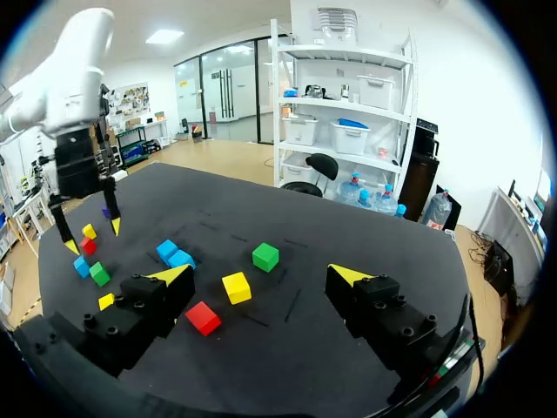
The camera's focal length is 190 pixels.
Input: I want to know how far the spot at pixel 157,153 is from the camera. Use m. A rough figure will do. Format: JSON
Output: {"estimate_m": 3.5}
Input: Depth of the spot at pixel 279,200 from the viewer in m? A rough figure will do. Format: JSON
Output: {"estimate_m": 0.5}
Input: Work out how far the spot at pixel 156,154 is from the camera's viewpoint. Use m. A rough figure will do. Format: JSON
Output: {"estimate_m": 3.4}
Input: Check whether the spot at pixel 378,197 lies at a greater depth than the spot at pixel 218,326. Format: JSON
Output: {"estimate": true}
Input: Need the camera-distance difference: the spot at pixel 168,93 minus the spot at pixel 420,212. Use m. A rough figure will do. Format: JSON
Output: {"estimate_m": 2.2}
